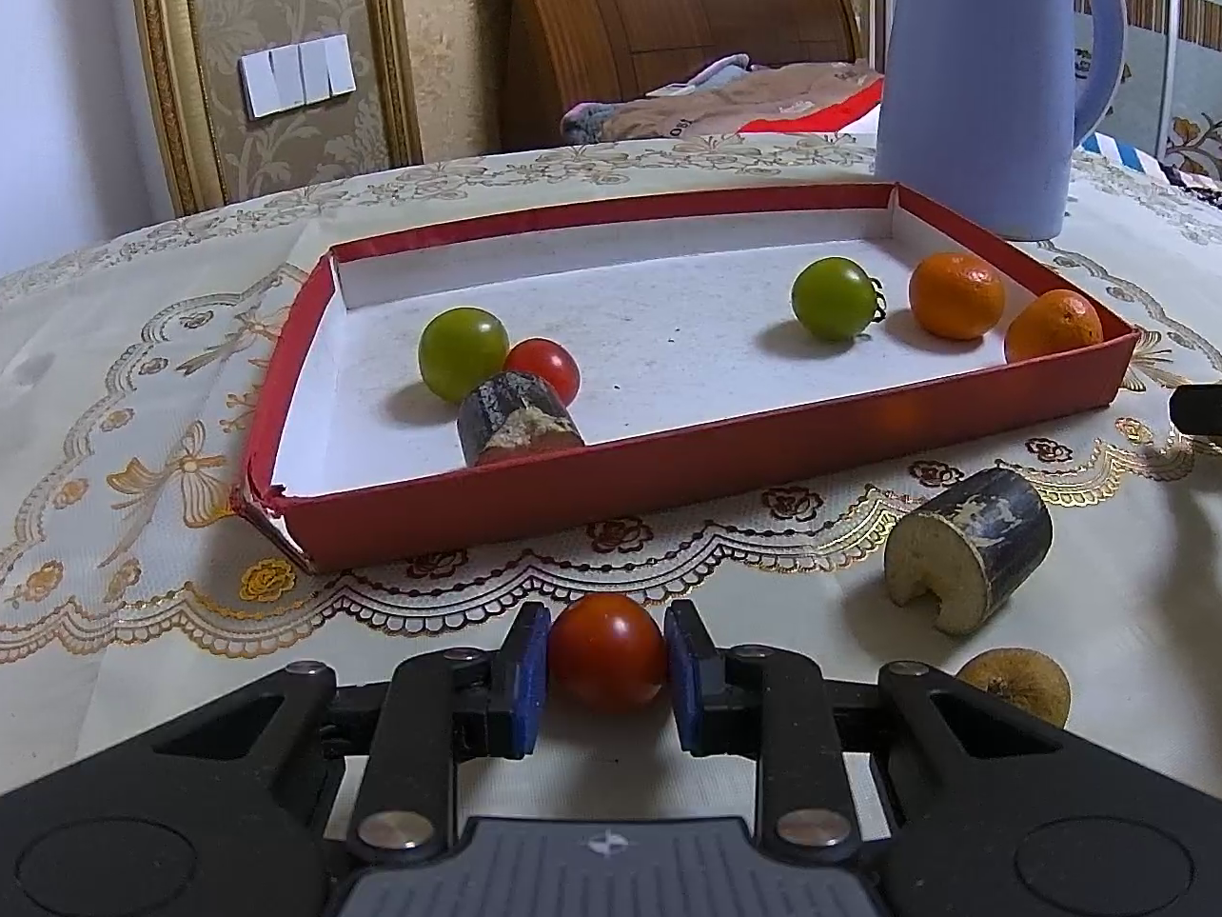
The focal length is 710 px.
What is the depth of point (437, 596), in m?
0.189
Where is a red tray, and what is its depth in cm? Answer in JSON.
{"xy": [709, 471], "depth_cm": 20.2}
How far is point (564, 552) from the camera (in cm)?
20.1
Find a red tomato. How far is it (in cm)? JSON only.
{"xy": [605, 650], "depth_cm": 13.5}
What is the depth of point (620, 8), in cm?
123.7
